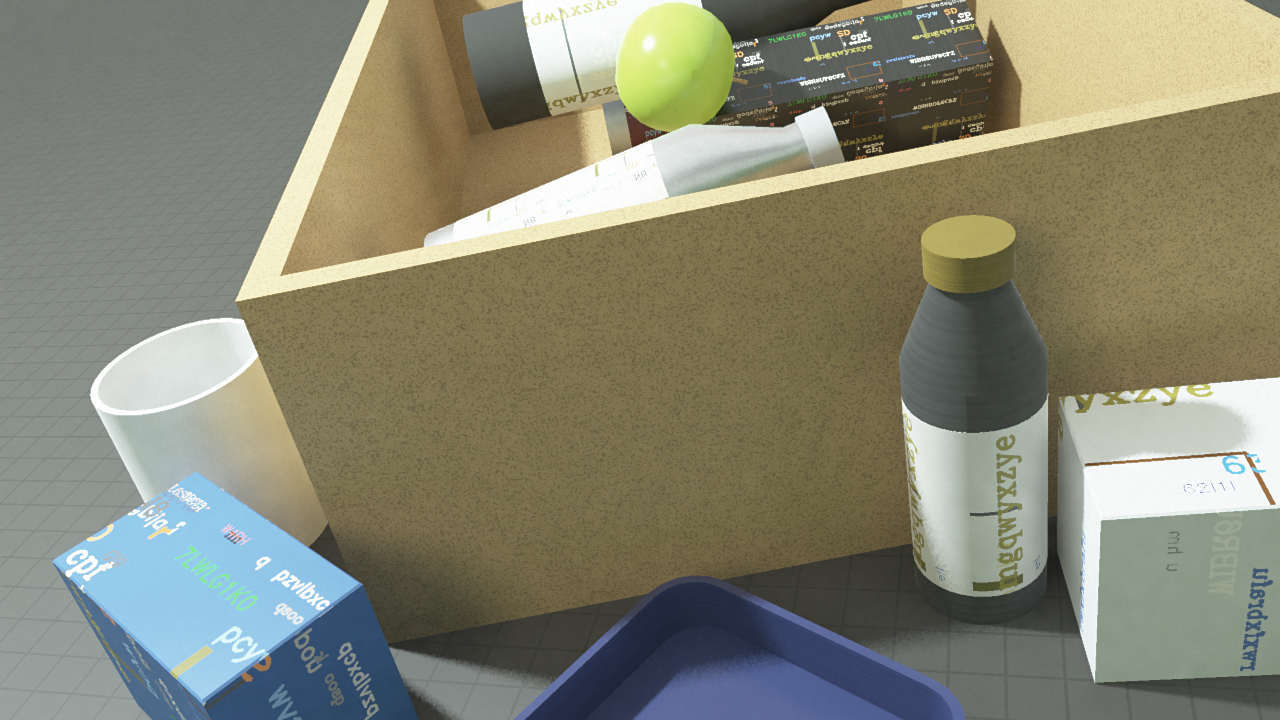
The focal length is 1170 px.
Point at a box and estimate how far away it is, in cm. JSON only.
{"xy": [230, 616], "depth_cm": 40.4}
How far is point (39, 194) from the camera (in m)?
1.08
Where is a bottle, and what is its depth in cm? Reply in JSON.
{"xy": [976, 428], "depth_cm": 39.8}
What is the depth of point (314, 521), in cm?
56.6
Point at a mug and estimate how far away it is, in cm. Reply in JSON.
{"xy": [207, 424], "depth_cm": 50.9}
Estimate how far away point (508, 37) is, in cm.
74.1
